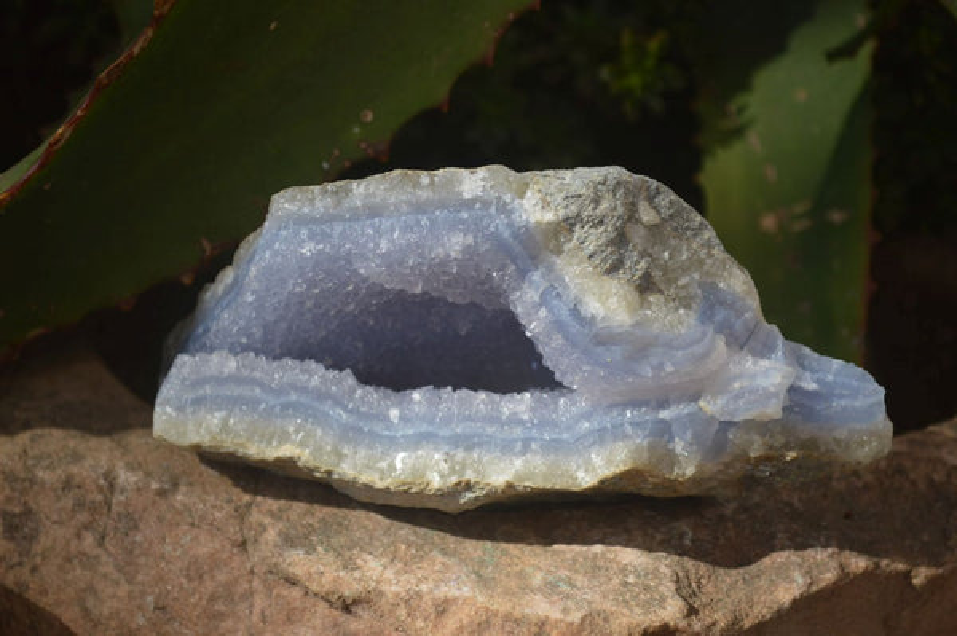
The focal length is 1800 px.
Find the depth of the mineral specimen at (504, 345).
Maybe 35.9 cm.

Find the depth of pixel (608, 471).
Maybe 32.5 cm.

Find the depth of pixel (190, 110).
Maybe 36.2 cm.

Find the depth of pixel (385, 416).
Maybe 34.0 cm.

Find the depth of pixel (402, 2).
Maybe 36.7 cm.

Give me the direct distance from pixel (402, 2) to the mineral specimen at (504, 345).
Roughly 7.3 cm.

